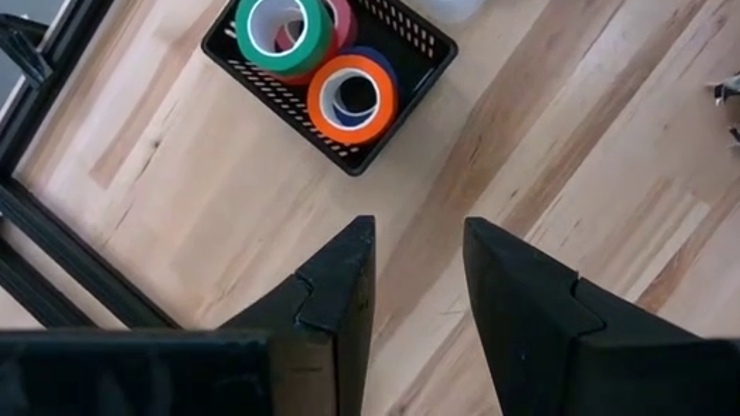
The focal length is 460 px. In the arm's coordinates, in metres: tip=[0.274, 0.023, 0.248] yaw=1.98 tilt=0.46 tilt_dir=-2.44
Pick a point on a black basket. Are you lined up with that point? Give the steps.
Black basket: at (415, 48)
Spot straight below the gripper: (438, 220)
Error right in the image ≈ -0.015 m
Error up in the image ≈ 0.131 m
Image right, in the arm's axes = (cos(yaw), sin(yaw)) = (cos(1.98), sin(1.98)) = (-0.398, 0.917)
Image up, in the arm's axes = (-sin(yaw), cos(yaw)) = (-0.917, -0.398)
Move = error right × image right + error up × image up = -0.015 × (-0.398, 0.917) + 0.131 × (-0.917, -0.398) = (-0.114, -0.066) m
Goal = tip + move = (0.274, 0.023) + (-0.114, -0.066) = (0.160, -0.043) m
Distance to move = √((-0.114)² + (-0.066)²) = 0.132 m
Lined up (within 0.02 m)? 0.132 ≥ 0.02, so no
